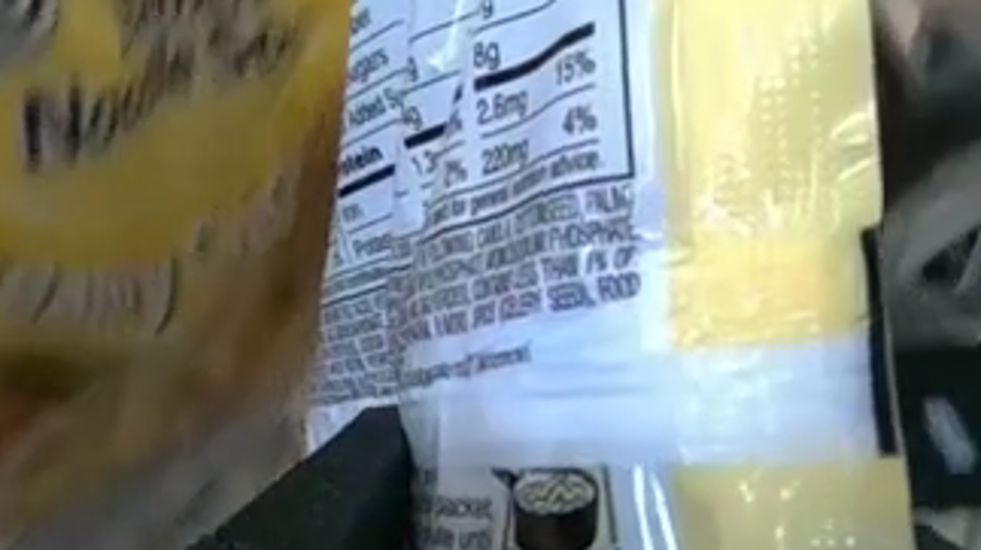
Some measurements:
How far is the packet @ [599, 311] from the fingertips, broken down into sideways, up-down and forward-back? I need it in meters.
That's 0.00 m to the right, 0.03 m up and 0.03 m back.
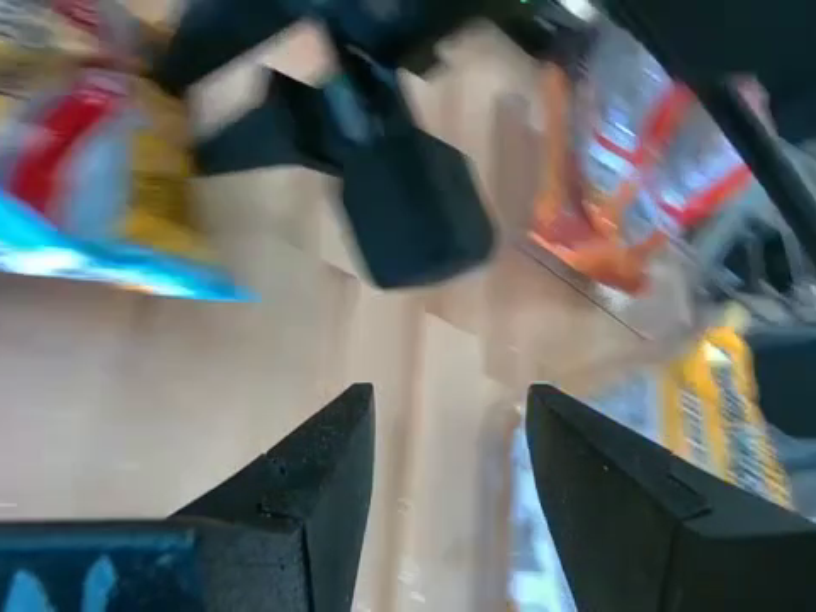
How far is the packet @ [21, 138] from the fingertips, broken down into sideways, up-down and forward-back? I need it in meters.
That's 0.12 m to the left, 0.05 m up and 0.06 m forward.
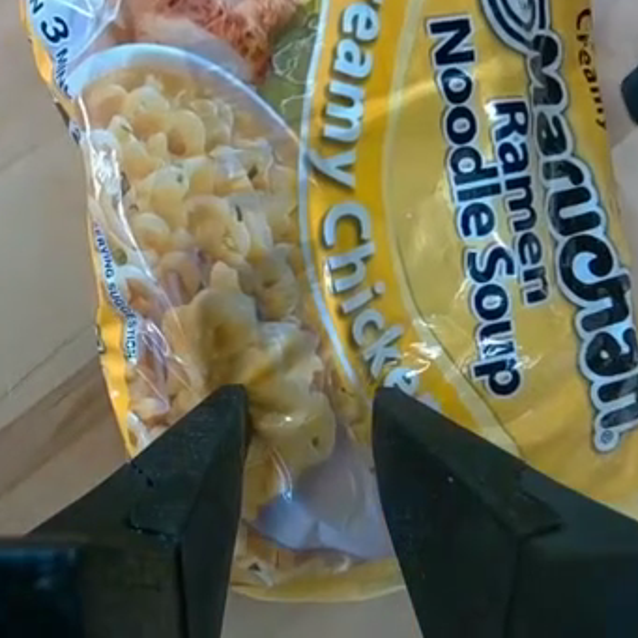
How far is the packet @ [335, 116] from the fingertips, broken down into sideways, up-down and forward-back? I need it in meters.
That's 0.00 m to the right, 0.05 m up and 0.00 m forward.
